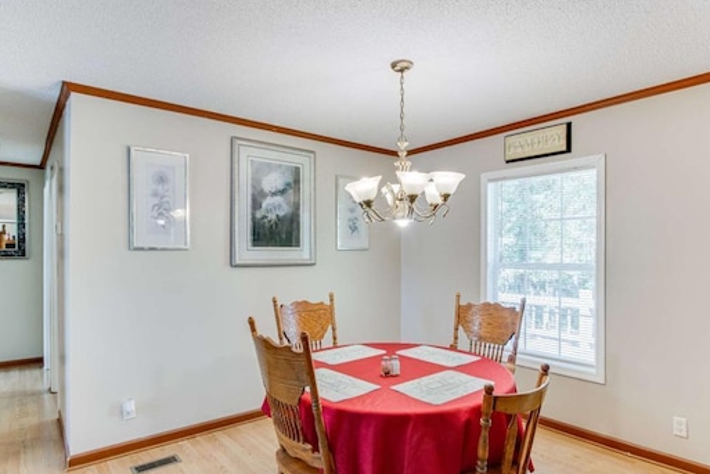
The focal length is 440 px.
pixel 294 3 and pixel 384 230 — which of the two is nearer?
pixel 294 3

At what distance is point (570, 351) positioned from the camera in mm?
3284

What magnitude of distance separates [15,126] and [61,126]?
820 millimetres

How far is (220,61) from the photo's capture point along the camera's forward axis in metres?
2.49

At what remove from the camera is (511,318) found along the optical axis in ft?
9.15

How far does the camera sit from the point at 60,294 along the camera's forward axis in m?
3.23

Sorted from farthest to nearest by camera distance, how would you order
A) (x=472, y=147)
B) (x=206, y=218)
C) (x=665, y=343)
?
1. (x=472, y=147)
2. (x=206, y=218)
3. (x=665, y=343)

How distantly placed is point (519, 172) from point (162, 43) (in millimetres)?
2724

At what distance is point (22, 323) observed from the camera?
5.28 metres

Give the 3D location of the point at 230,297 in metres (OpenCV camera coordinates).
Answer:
(-0.98, 0.48, 3.48)

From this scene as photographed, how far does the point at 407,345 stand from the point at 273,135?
6.85ft

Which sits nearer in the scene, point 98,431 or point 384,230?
point 98,431

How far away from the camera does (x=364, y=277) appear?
4372 mm

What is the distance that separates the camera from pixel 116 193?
9.78ft

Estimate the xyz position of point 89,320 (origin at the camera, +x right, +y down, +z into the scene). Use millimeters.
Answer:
(-1712, 542, 2854)

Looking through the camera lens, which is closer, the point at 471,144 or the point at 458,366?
the point at 458,366

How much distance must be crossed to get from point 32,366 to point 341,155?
4.46m

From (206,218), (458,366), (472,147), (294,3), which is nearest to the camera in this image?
(294,3)

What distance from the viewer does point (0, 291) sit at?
16.9 ft

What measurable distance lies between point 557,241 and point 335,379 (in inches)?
86.9

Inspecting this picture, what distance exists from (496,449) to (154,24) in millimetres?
2408

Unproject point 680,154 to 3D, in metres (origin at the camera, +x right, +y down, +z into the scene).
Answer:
(2.03, -0.51, 2.75)

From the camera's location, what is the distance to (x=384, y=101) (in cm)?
314
